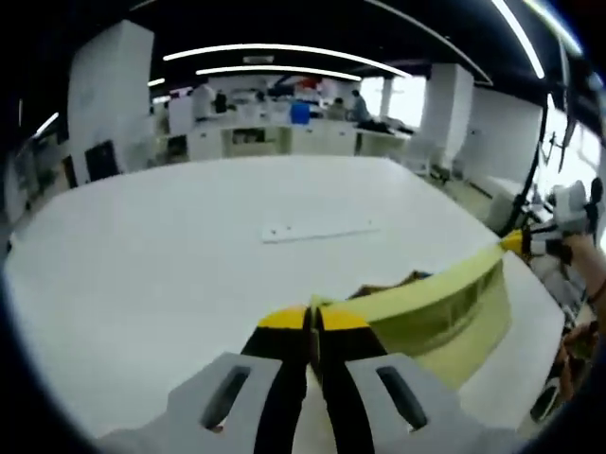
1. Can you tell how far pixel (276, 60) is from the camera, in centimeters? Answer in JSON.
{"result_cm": 445.9}
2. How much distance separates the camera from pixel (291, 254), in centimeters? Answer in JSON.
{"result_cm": 35.9}
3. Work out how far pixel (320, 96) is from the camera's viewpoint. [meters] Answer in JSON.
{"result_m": 5.073}
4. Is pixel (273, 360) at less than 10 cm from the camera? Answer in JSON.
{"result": true}
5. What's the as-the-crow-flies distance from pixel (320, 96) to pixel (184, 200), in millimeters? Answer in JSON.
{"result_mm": 5889}
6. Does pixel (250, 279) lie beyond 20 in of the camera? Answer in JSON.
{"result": false}
